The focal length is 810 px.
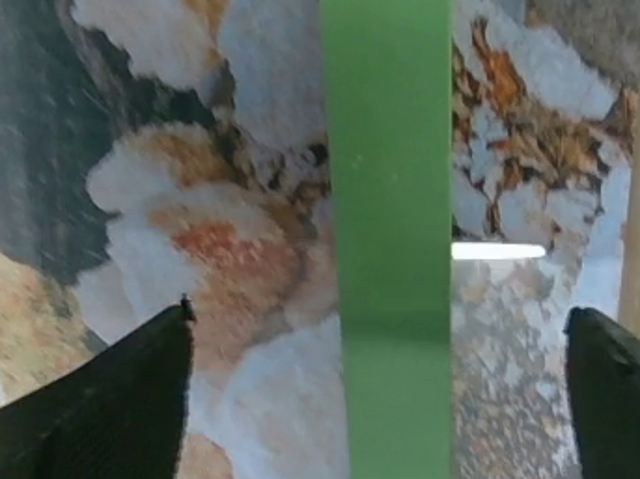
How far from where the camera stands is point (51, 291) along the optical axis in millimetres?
184

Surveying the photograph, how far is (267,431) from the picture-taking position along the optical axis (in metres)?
0.194

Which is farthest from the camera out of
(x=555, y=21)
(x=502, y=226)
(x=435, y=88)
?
(x=502, y=226)

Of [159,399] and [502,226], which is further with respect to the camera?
[502,226]

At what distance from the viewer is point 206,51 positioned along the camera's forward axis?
154mm

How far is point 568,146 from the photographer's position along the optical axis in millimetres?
155

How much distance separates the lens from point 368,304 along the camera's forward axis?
142 mm

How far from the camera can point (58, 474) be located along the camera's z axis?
0.089 meters

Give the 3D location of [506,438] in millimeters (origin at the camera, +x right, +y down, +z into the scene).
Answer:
(44, 47, 189)

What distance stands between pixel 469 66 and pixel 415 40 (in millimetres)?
34

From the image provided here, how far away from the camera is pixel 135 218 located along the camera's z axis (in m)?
0.173

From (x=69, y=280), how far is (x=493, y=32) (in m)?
0.105

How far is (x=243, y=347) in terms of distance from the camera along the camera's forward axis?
0.604 ft

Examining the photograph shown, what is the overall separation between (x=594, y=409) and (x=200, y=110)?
9.2cm

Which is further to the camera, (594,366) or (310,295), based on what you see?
(310,295)

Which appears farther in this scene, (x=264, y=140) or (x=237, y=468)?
(x=237, y=468)

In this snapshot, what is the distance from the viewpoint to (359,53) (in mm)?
121

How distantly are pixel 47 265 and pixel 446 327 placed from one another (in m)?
0.091

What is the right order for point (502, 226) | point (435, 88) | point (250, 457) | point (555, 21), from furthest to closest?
1. point (250, 457)
2. point (502, 226)
3. point (555, 21)
4. point (435, 88)

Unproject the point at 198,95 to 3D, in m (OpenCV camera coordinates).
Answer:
(-0.023, -0.028, 0.159)

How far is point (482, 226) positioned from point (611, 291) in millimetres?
32

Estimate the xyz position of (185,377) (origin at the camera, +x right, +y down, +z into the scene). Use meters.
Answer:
(-0.024, 0.024, 0.146)

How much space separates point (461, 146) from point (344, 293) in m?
0.040
